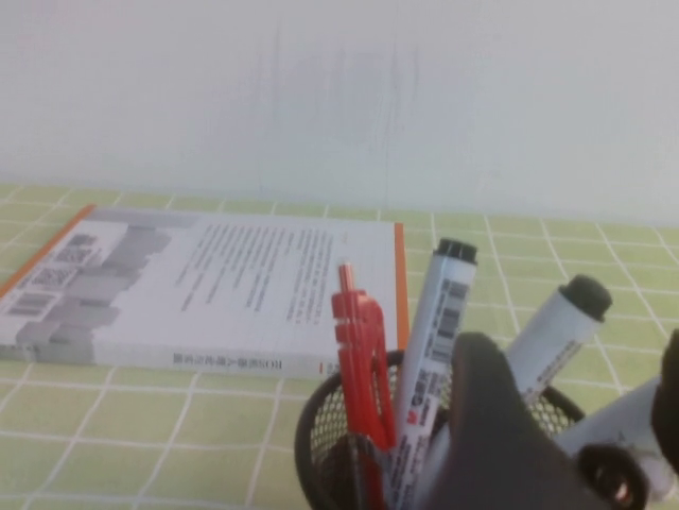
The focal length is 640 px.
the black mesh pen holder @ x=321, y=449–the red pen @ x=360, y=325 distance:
4.0 cm.
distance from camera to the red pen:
20.1 cm.
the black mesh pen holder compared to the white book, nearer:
The black mesh pen holder.
